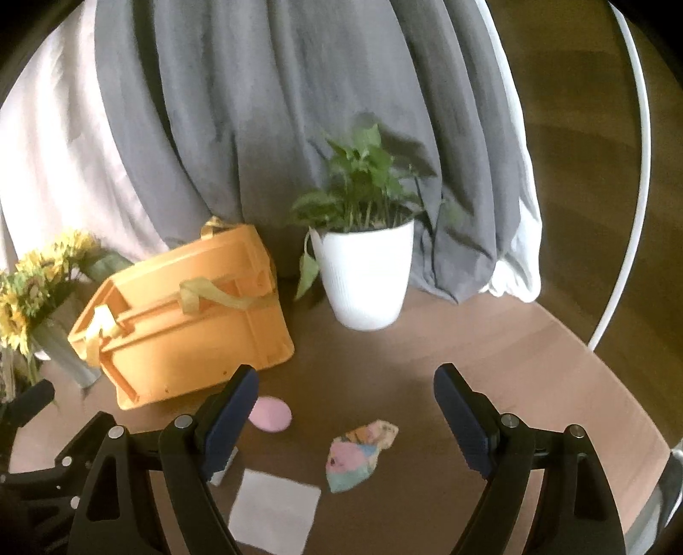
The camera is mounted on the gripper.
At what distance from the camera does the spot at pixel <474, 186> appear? About 30.8 cm
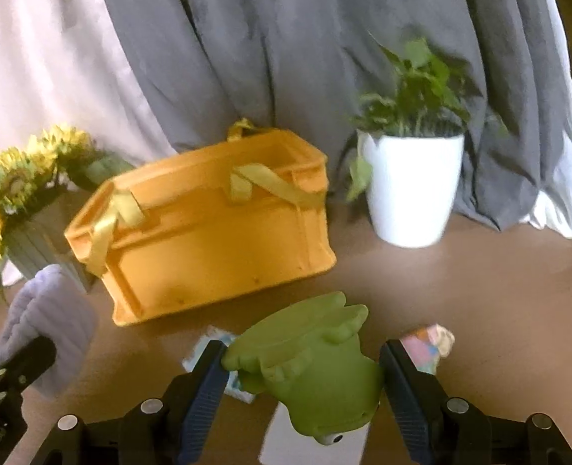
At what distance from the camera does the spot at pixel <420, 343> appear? About 20.8 cm
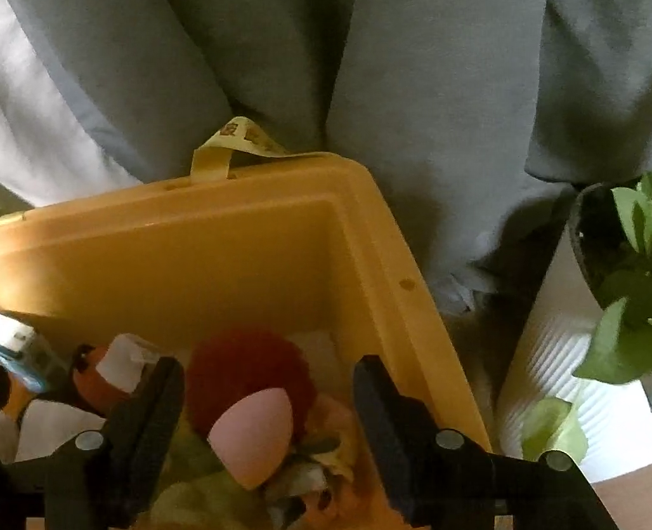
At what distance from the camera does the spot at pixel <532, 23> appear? About 12.5 cm
